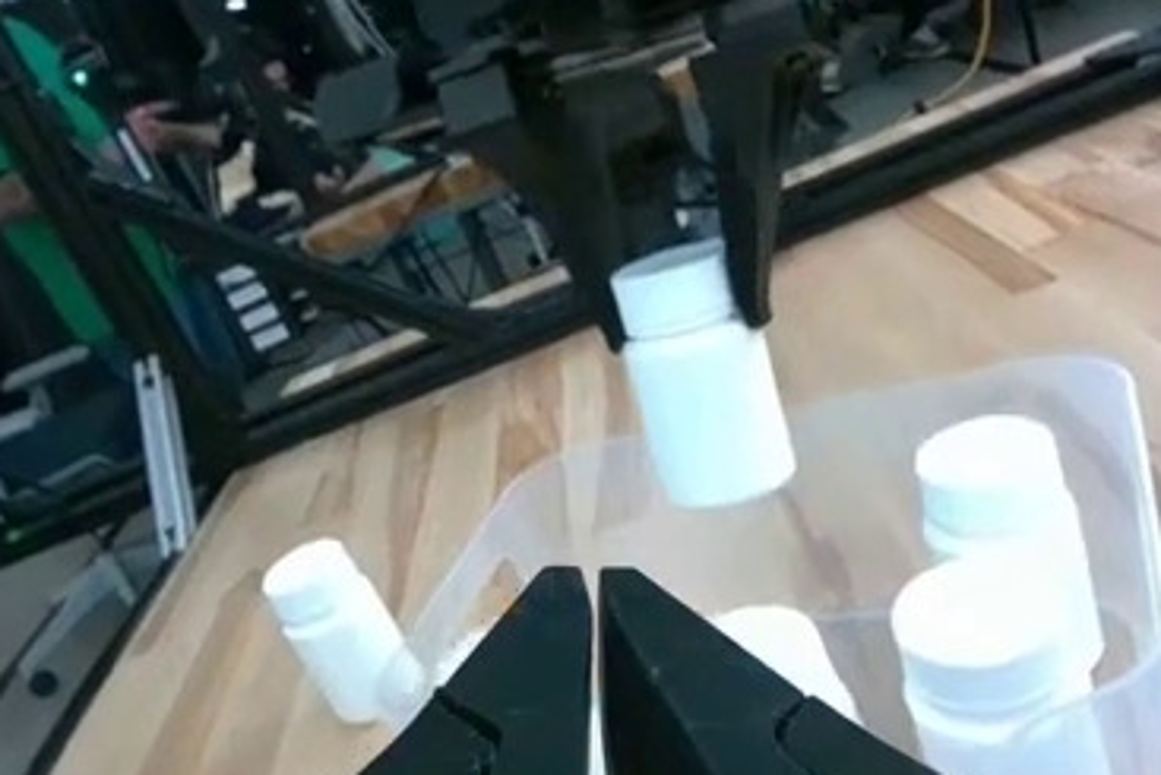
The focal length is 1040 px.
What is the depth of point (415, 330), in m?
0.770
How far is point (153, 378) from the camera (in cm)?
76.5
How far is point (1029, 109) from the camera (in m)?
0.698
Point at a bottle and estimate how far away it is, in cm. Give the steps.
Pixel: (697, 359)
Edges: (667, 250), (735, 500)
Size in pixels = sqrt((735 - 667)^2 + (500 - 250)^2) = 259 px
Actual size ≈ 7.6 cm
Depth = focal length * actual size / size in pixels = 1040 * 7.6 / 259 = 30.5 cm
